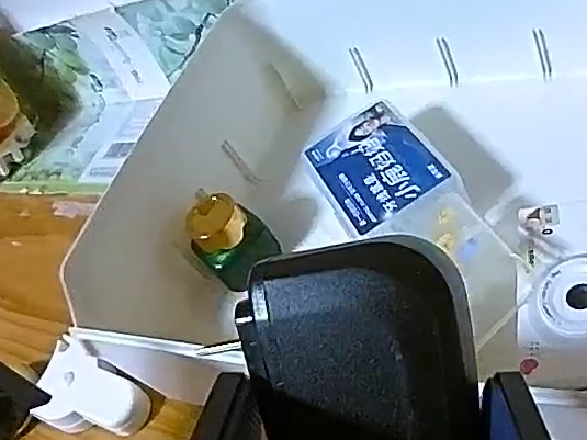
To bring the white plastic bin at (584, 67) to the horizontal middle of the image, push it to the left.
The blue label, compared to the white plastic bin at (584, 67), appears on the left side in the image.
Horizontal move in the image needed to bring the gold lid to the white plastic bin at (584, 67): right.
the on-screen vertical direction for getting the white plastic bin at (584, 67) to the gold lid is down
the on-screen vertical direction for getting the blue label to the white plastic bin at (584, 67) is up
